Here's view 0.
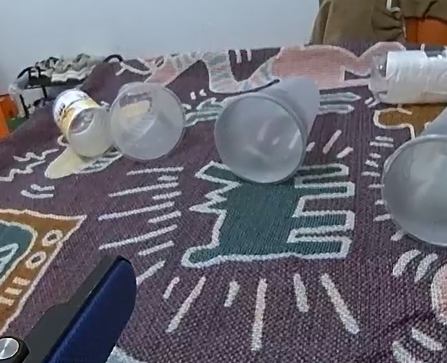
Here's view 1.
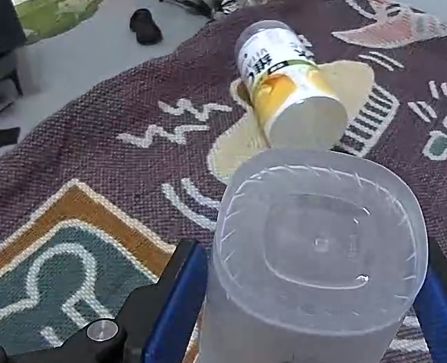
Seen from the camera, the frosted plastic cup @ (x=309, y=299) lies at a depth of 94 millimeters.
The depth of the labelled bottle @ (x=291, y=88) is 299 millimeters.
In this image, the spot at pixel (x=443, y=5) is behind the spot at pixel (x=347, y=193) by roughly 1382 millimeters.
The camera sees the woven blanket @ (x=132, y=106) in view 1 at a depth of 342 millimeters.
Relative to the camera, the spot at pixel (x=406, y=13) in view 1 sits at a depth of 452 millimeters.
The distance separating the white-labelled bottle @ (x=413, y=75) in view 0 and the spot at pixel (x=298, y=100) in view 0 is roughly 171 millimeters.
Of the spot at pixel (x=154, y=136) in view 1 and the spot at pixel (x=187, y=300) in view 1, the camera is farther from the spot at pixel (x=154, y=136) in view 1.
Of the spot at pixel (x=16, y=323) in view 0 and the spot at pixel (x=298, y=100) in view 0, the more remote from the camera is the spot at pixel (x=298, y=100) in view 0.
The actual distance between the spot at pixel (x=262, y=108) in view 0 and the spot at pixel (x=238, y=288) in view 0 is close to 163 millimeters.
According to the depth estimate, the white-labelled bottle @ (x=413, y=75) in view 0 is 460 millimeters from the camera.
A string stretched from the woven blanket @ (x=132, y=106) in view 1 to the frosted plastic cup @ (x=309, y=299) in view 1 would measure 279 millimeters.
